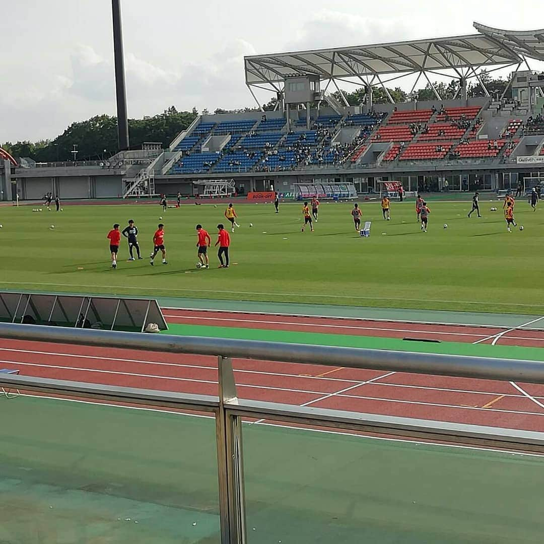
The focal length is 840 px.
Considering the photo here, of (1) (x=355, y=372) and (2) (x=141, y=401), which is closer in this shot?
(2) (x=141, y=401)

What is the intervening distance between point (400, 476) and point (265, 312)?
16.2 m

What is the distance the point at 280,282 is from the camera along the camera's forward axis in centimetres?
2405

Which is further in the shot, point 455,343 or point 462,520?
point 455,343

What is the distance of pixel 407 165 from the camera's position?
261 feet

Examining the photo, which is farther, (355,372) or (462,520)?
(355,372)

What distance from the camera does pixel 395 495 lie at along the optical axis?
289 cm

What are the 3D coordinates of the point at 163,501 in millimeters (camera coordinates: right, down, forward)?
(-410, 871, 3195)

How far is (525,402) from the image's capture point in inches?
173

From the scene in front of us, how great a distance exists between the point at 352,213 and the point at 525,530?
37257mm

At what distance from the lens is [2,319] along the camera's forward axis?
60.2ft

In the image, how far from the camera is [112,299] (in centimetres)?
1742

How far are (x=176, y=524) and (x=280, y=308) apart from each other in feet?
54.4

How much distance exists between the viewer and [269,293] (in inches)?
861

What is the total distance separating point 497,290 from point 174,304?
8125 millimetres

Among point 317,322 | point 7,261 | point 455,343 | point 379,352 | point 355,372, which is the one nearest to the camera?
point 379,352

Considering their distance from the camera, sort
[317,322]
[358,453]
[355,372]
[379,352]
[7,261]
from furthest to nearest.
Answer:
[7,261] > [317,322] > [355,372] > [358,453] > [379,352]

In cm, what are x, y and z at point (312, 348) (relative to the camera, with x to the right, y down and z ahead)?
(12, 23, 251)

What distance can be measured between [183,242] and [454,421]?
35.1 meters

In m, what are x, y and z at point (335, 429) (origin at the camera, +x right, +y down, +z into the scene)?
(0.21, 0.52, 2.75)

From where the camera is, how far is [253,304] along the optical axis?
66.4 ft

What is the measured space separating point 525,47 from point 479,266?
54070 millimetres

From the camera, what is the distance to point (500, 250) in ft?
97.8
